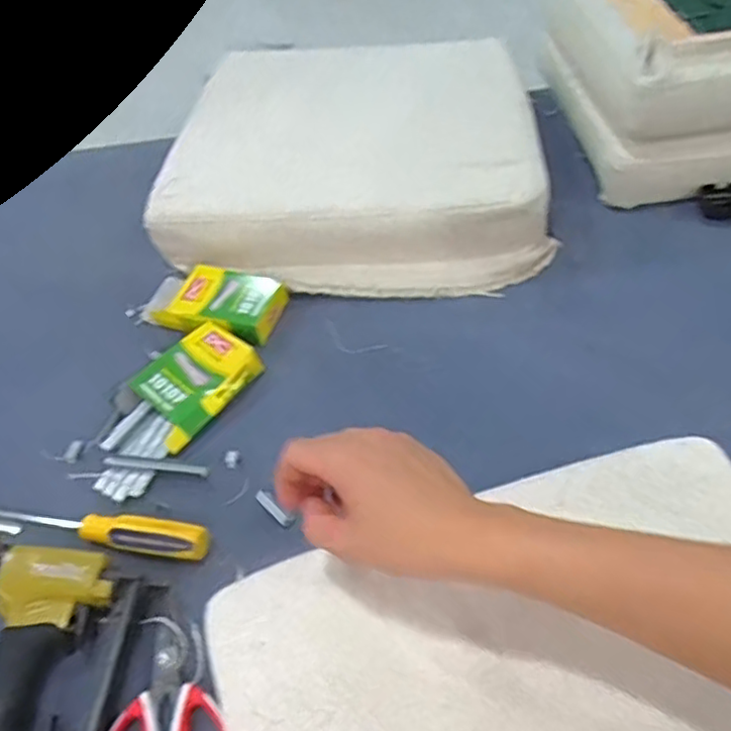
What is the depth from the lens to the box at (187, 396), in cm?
69.2
